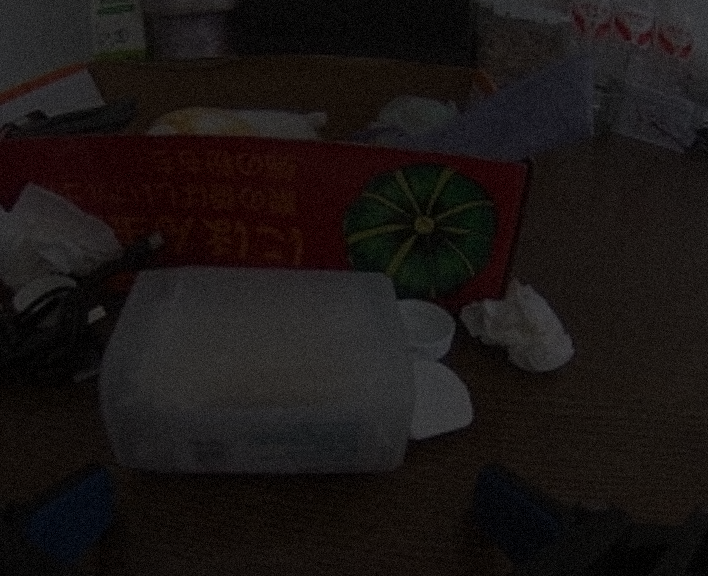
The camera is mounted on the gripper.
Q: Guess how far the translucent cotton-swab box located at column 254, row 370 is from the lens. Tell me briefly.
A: 137 mm.
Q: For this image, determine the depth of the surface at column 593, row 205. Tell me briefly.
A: I'd estimate 367 mm.
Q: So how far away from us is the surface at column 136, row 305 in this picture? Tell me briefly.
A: About 153 mm from the camera.
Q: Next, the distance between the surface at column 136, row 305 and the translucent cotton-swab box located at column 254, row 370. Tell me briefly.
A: roughly 45 mm
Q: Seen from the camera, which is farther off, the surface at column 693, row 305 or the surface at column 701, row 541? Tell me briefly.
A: The surface at column 693, row 305, I'd say.
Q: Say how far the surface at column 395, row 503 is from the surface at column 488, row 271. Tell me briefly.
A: The distance is about 104 mm.
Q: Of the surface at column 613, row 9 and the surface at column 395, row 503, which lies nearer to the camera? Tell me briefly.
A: The surface at column 395, row 503, it seems.
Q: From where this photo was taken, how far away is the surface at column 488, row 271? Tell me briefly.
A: Its depth is about 219 mm.
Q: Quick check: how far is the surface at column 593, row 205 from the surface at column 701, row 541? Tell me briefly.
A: Close to 333 mm.
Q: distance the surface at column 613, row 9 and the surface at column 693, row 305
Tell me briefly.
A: About 500 mm apart.
